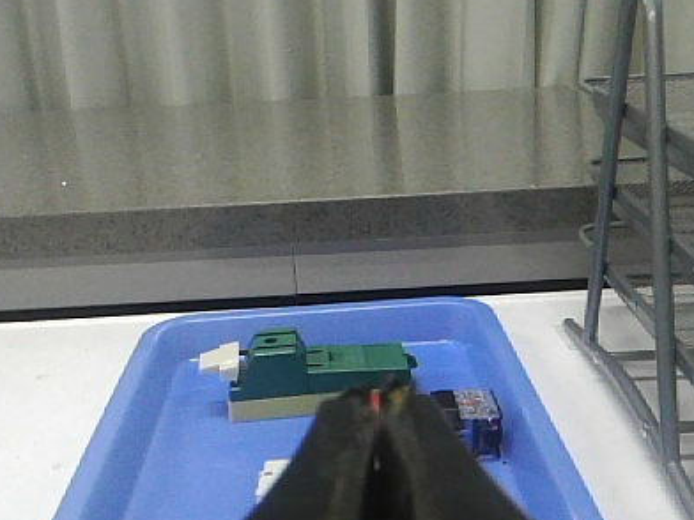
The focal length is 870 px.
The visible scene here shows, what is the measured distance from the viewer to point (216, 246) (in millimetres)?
754

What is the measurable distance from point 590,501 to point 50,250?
20.31 inches

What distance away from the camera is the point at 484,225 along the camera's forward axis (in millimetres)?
744

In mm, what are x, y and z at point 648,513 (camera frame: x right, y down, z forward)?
(159, 134, 456)

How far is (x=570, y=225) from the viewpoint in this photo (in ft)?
2.434

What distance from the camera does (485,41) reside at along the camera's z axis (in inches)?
48.89

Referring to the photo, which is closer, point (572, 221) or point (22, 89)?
point (572, 221)

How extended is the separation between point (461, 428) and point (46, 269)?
428 millimetres

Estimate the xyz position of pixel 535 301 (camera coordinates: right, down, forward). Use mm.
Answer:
(162, 36, 739)

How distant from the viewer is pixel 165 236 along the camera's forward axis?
29.47 inches

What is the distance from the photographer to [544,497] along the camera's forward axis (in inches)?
17.48

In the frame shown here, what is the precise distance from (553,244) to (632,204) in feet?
0.712

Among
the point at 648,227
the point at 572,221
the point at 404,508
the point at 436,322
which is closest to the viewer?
the point at 404,508

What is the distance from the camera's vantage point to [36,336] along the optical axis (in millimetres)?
736

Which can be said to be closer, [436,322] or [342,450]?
[342,450]

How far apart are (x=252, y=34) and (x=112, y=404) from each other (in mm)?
812

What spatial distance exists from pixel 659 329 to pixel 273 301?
39.1cm

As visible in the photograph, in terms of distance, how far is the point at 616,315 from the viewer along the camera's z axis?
670 millimetres

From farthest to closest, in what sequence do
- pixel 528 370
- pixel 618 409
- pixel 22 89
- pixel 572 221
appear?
pixel 22 89 > pixel 572 221 > pixel 528 370 > pixel 618 409

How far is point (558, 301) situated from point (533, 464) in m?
0.289

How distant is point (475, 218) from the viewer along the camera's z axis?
0.741 m

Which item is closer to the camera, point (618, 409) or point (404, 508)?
point (404, 508)

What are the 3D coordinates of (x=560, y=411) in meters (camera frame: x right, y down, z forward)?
(0.140, 0.099, 0.565)
